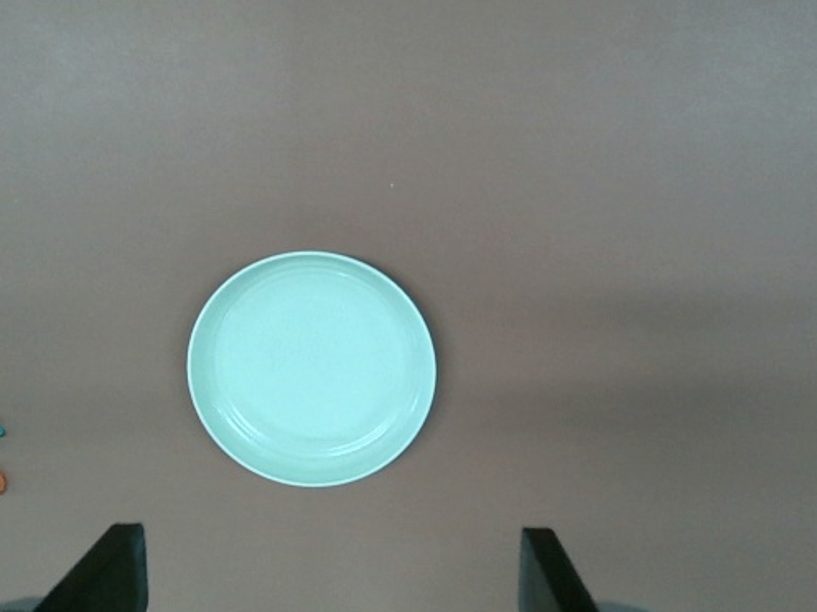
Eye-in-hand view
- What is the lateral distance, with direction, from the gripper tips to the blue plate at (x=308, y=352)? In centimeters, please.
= left: 4.5
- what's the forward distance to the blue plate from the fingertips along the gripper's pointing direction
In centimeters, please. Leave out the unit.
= 36.5
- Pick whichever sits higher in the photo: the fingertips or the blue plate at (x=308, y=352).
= the blue plate at (x=308, y=352)
